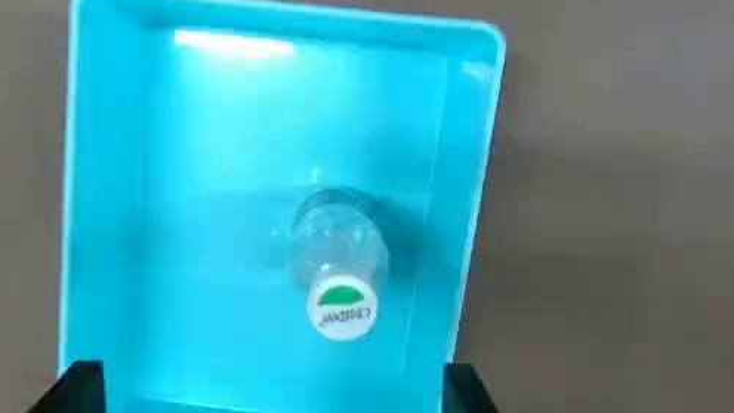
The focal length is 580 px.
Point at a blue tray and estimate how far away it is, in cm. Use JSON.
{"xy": [218, 110], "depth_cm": 42.2}
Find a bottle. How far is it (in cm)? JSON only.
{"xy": [339, 247], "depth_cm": 28.3}
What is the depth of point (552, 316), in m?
0.438
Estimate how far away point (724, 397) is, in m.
0.443
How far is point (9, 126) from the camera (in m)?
0.432
